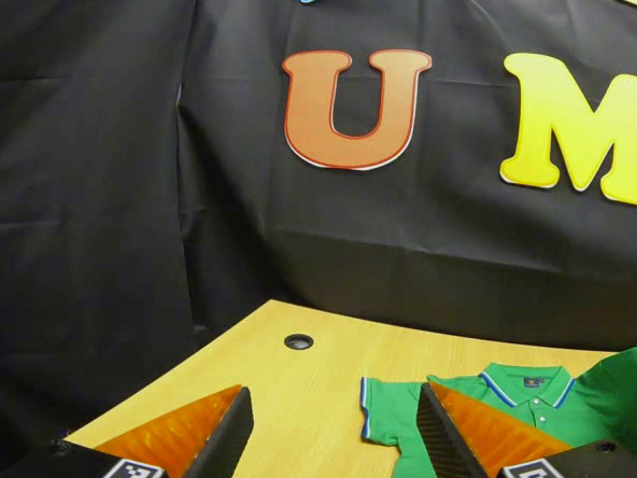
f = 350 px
1. Quick sanity check: the spot at (127, 139) more than 810 mm out from the camera?
No.
2. Report the point-to-point distance between the pale wooden table seen at (299, 463) and the spot at (339, 257). Measure in millimeters.
444
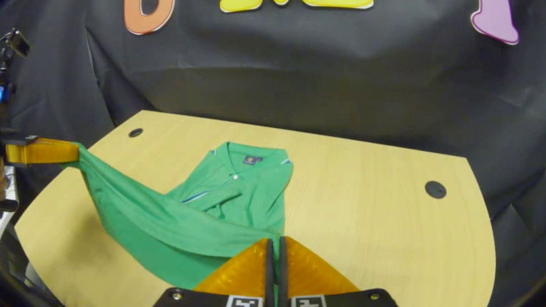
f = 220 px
3. Quick sanity check: the shirt seen at (219, 208) more than 150 mm out from the camera?
Yes.
4. Report the point-to-point distance between the spot at (385, 288) and the shirt seen at (219, 208). Measure in millimeters.
298
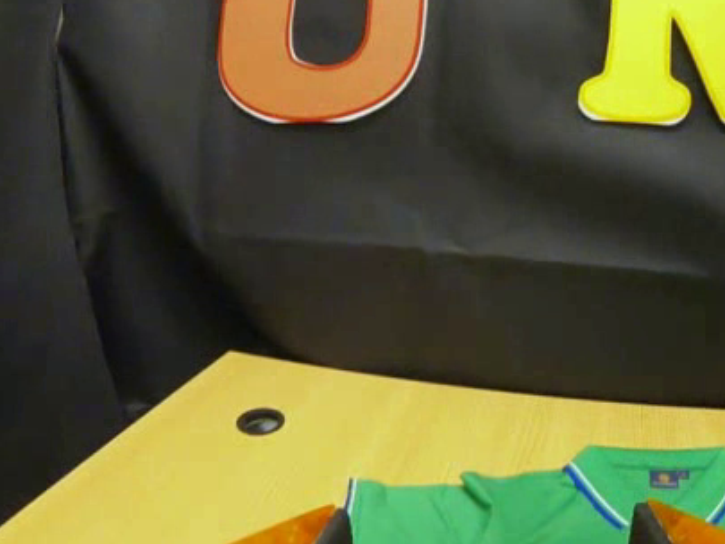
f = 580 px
5. Quick sanity check: the spot at (342, 178) more than 2000 mm out from the camera?
No.
6. Report the point-to-point distance between the spot at (213, 534) and the wooden table seen at (163, 491). Measure in millimeters.
84
